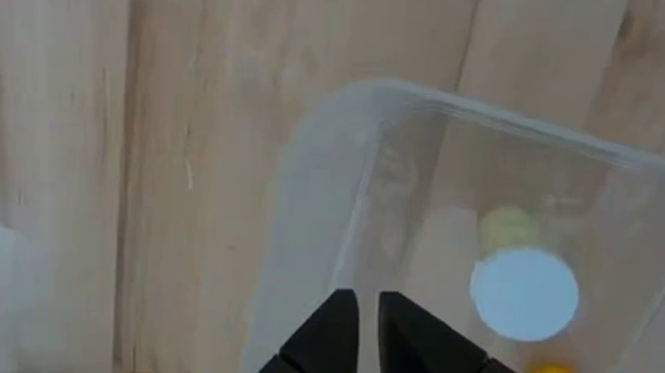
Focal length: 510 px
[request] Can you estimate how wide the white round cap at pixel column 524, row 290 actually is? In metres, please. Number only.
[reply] 0.028
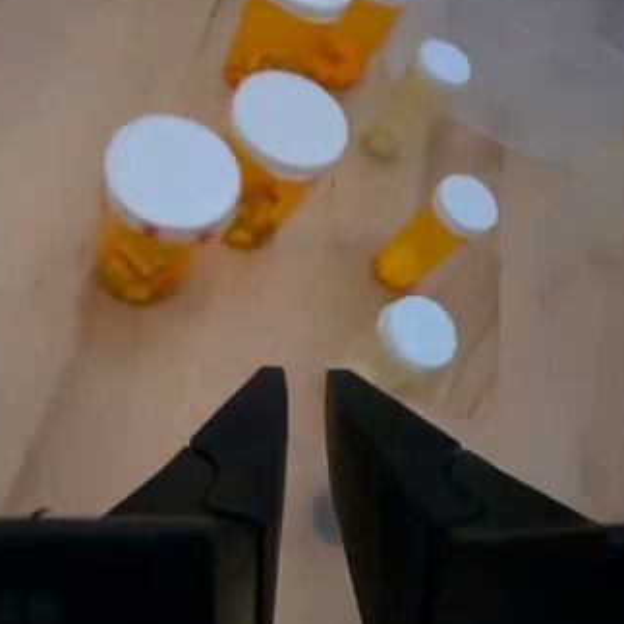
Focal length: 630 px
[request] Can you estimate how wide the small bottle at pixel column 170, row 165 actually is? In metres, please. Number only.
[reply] 0.040
